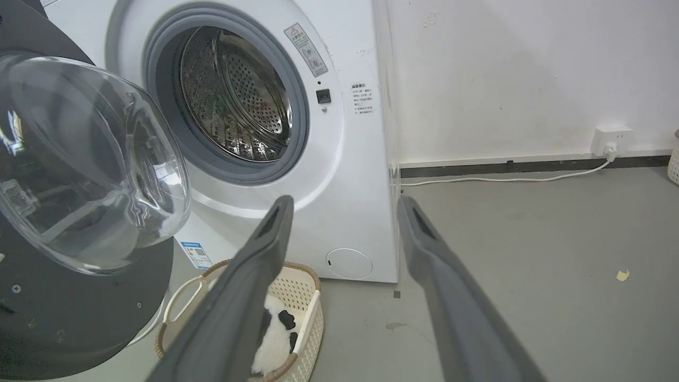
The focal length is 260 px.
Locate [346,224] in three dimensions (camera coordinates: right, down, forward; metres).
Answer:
(0.016, 0.077, 0.559)

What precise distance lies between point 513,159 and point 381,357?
0.818m

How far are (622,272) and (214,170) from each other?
96.5 centimetres

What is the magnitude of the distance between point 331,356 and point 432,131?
0.781m

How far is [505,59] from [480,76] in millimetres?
80

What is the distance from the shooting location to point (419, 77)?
0.864m

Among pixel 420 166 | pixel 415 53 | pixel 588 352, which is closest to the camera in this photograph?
pixel 588 352

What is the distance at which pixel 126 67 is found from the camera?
494 mm

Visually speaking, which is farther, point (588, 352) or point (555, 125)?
point (555, 125)

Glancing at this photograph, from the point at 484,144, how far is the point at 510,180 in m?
0.163

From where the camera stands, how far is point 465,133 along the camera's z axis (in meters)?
0.931

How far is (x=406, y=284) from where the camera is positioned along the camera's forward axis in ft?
2.165

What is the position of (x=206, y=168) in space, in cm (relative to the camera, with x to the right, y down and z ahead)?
(-30.0, -4.4, 59.1)

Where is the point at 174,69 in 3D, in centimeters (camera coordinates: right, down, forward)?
(-34.0, -24.5, 53.2)

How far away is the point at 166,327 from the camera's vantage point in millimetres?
496

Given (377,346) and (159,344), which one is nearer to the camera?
(159,344)

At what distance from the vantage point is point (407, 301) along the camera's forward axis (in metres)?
0.624

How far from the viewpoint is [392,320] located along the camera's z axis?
592mm

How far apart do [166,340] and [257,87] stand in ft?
2.163

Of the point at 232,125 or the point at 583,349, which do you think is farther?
the point at 232,125

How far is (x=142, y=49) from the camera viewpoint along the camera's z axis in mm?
466

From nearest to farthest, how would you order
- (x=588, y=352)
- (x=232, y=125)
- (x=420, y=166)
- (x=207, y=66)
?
1. (x=588, y=352)
2. (x=207, y=66)
3. (x=232, y=125)
4. (x=420, y=166)

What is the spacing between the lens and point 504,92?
2.735 feet
